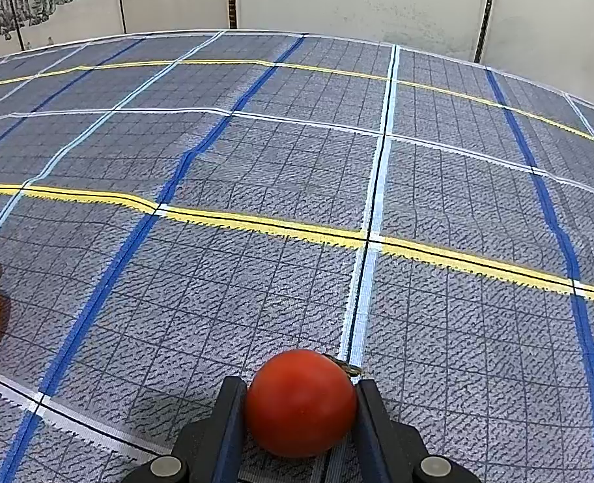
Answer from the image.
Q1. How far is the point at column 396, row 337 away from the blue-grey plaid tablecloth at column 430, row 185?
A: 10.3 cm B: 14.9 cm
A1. A

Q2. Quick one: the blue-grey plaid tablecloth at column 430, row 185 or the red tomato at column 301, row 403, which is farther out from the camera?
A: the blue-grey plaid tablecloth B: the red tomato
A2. A

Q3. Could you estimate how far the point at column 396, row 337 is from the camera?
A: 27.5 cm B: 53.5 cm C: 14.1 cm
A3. C

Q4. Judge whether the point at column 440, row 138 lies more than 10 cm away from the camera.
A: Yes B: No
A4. A

